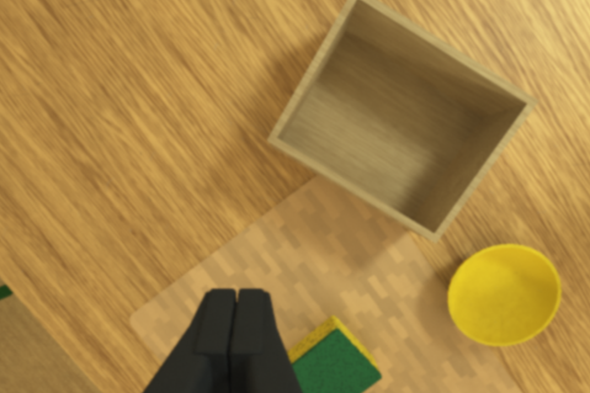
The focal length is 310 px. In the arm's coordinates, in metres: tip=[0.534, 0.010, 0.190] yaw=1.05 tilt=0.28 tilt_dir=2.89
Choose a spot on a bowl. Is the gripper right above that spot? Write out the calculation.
Bowl: pixel (504, 295)
Going straight down, the gripper lands at: (273, 223)
Gap right in the image: about 0.230 m
Gap up in the image: about -0.066 m
Image right, in the arm's axes = (cos(yaw), sin(yaw)) = (cos(1.05), sin(1.05)) = (0.498, 0.867)
Image up, in the arm's axes = (-sin(yaw), cos(yaw)) = (-0.867, 0.498)
Move = gap right * image right + gap up * image up = 0.230 * (0.498, 0.867) + (-0.066) * (-0.867, 0.498) = (0.172, 0.167) m
New position = tip + move = (0.534, 0.010) + (0.172, 0.167) = (0.706, 0.177) m
Distance to move = sqrt(0.172^2 + 0.167^2) = 0.240 m
Lined up (within 0.02 m)? 0.240 >= 0.02, so no
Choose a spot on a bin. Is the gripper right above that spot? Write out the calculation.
Bin: pixel (399, 117)
Going straight down, the gripper lands at: (273, 223)
Gap right in the image: about 0.118 m
Gap up in the image: about 0.102 m
Image right, in the arm's axes = (cos(yaw), sin(yaw)) = (cos(1.05), sin(1.05)) = (0.498, 0.867)
Image up, in the arm's axes = (-sin(yaw), cos(yaw)) = (-0.867, 0.498)
Move = gap right * image right + gap up * image up = 0.118 * (0.498, 0.867) + 0.102 * (-0.867, 0.498) = (-0.030, 0.153) m
New position = tip + move = (0.534, 0.010) + (-0.030, 0.153) = (0.504, 0.163) m
Distance to move = sqrt((-0.030)^2 + 0.153^2) = 0.156 m
Lined up (within 0.02 m)? 0.156 >= 0.02, so no
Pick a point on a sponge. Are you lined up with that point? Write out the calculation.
Sponge: pixel (331, 368)
Going straight down, the gripper lands at: (273, 223)
Gap right in the image: about 0.061 m
Gap up in the image: about -0.135 m
Image right, in the arm's axes = (cos(yaw), sin(yaw)) = (cos(1.05), sin(1.05)) = (0.498, 0.867)
Image up, in the arm's axes = (-sin(yaw), cos(yaw)) = (-0.867, 0.498)
Move = gap right * image right + gap up * image up = 0.061 * (0.498, 0.867) + (-0.135) * (-0.867, 0.498) = (0.147, -0.014) m
New position = tip + move = (0.534, 0.010) + (0.147, -0.014) = (0.681, -0.004) m
Distance to move = sqrt(0.147^2 + (-0.014)^2) = 0.148 m
Lined up (within 0.02 m)? 0.148 >= 0.02, so no
